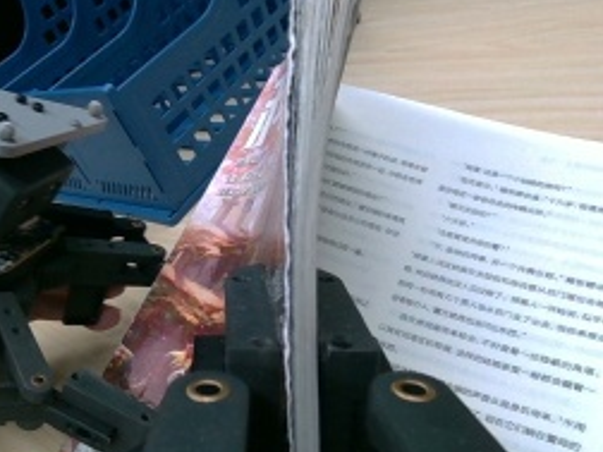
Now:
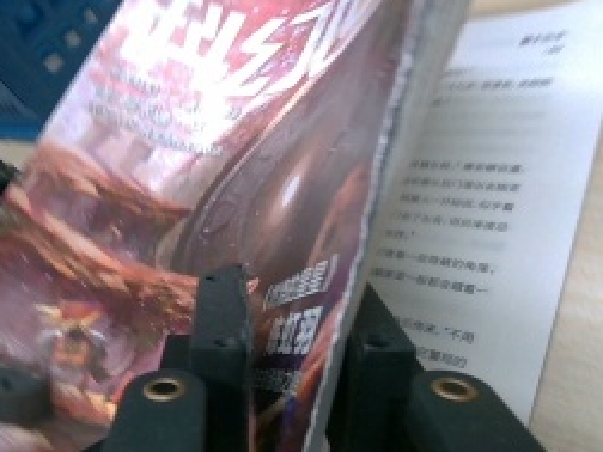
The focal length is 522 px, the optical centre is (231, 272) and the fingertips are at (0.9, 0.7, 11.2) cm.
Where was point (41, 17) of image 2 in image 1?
[184, 120]
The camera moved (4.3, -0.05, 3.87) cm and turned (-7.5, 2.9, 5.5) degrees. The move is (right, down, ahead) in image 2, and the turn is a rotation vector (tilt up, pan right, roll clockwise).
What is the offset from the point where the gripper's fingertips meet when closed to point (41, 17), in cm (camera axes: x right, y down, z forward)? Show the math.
In image 1: (184, 120)
Lens distortion: small
Corrected for the turn = (184, 120) rotated by (7.5, -2.9, -5.5) degrees = (136, 48)
Disparity in x = 136 - 41 = 95 px
Pixels from centre = 136 - 231 = -95 px
Depth = (focal length * move right - pixels from centre * move ahead) / disparity = (522 * 4.3 - (-95) * 3.87) / 95 = (2244.6 - (-367.65)) / 95 = 2612.25 / 95 = 27.5 cm
Right of the camera = (x - centre x) * depth / focal length = (41 - 231) * 27.5 / 522 = -10.0 cm
Down from the camera = (y - centre y) * depth / focal length = (17 - 272) * 27.5 / 522 = -13.4 cm
From the fingertips = (right, down, depth) - fingertips = (-10.0, -13.4, 27.5) - (0.9, 0.7, 11.2) = (-10.9, -14.1, 16.3) cm
Between the fingers? no
